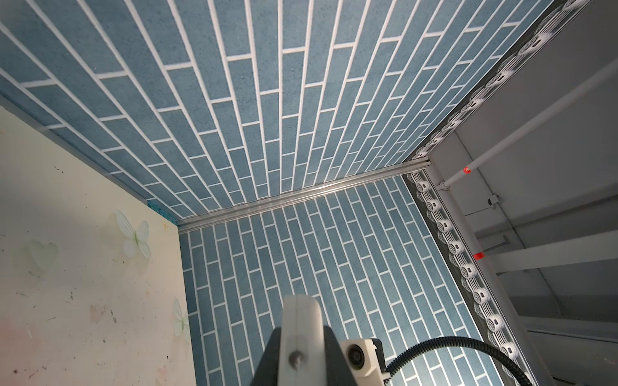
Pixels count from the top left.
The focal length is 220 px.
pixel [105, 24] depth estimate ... 24 centimeters
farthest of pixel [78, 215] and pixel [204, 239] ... Pixel [204, 239]
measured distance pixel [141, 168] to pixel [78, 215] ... 16 centimeters
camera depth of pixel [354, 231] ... 77 centimeters
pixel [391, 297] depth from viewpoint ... 70 centimeters
